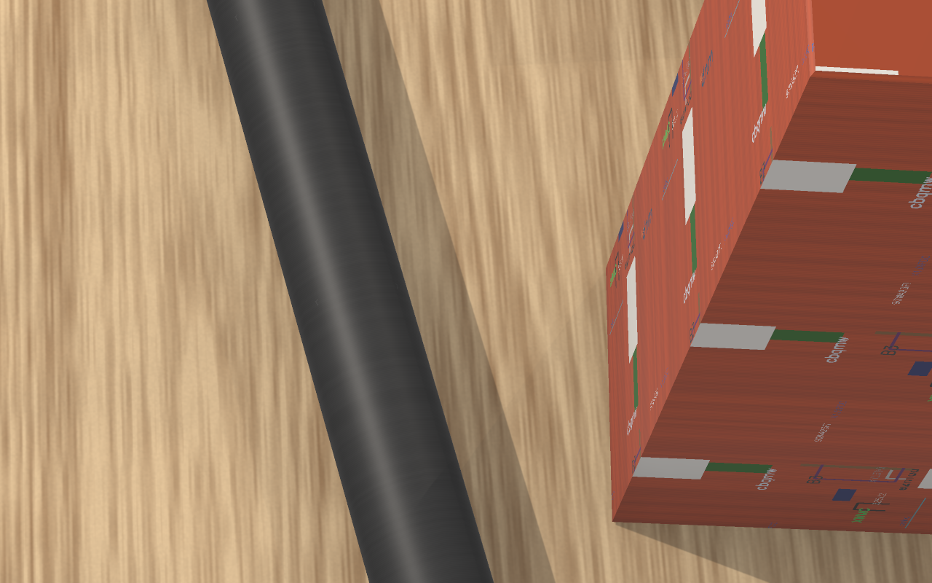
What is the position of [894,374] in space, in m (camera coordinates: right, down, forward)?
(0.082, 0.016, 0.622)

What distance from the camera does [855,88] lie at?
51.9cm

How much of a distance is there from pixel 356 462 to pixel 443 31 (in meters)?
0.12

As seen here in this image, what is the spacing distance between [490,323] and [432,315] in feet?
0.04

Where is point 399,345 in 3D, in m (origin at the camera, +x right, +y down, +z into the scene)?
(-0.014, 0.011, 0.678)

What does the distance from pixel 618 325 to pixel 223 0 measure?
0.11 m

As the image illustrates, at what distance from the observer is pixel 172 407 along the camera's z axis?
69.3 centimetres

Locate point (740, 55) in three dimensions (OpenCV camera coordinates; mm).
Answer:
(48, -41, 574)

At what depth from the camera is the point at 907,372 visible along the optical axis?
622 mm

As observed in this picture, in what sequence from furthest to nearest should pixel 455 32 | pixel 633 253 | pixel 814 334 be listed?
pixel 455 32
pixel 633 253
pixel 814 334

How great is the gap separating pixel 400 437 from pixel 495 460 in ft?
0.11

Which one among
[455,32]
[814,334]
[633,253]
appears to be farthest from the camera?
[455,32]

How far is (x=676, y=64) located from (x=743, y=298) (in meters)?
0.16

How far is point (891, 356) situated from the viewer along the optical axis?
0.61 m

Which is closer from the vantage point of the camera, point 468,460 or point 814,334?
point 814,334

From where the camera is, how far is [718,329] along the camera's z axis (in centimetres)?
60.3

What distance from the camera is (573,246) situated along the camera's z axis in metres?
0.72

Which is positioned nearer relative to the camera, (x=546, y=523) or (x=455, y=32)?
(x=546, y=523)

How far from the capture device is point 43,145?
715 millimetres

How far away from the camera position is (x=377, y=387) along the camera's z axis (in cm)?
67.2

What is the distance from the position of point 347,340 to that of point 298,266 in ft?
0.07

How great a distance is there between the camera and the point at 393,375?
67.4 cm

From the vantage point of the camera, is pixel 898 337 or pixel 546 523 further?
pixel 546 523
